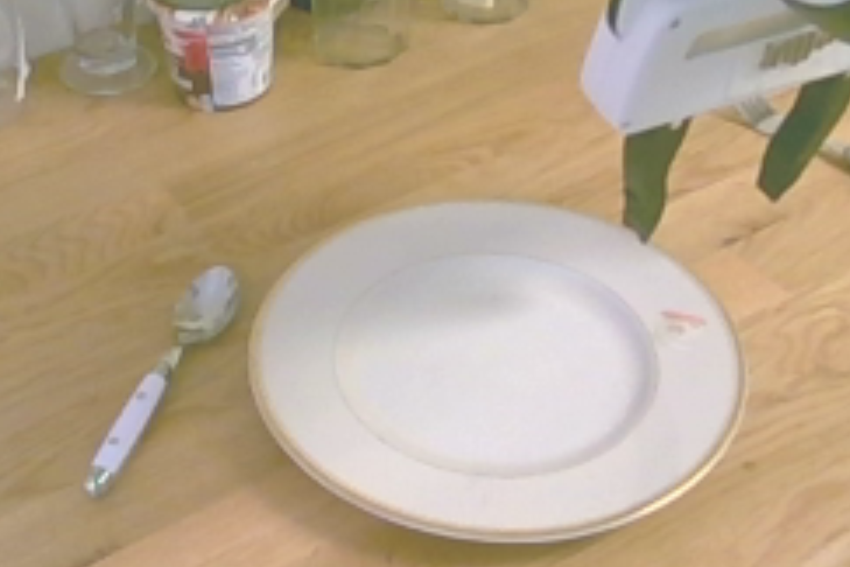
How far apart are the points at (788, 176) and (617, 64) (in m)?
0.178
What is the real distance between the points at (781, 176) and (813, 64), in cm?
9.9
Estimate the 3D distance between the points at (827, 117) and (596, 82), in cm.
15.7
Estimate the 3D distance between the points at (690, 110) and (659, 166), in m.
0.041
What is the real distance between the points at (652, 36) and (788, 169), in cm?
18.4
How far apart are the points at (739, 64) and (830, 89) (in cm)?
8.6
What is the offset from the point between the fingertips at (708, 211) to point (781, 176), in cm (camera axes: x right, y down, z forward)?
3.9, -1.9, 0.0
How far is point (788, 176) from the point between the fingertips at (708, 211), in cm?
4.6
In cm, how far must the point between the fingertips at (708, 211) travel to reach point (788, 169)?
4.7
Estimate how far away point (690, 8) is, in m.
0.589
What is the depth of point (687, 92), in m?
0.629
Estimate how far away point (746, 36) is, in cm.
62.4
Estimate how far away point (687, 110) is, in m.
0.639
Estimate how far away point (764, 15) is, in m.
0.619
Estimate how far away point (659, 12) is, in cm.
58.6
